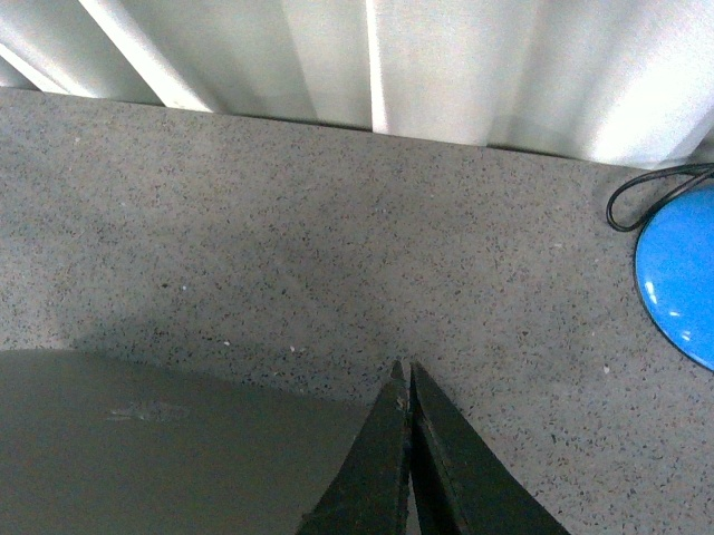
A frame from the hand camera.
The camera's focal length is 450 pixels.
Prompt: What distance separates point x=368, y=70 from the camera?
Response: 32.1 centimeters

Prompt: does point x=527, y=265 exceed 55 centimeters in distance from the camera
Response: No

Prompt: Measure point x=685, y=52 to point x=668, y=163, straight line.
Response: 9.9 centimeters

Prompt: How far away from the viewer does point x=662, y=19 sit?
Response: 23.5 centimeters

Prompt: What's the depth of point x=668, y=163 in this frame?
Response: 31.3 centimeters

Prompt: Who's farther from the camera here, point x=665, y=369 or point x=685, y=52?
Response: Point x=665, y=369

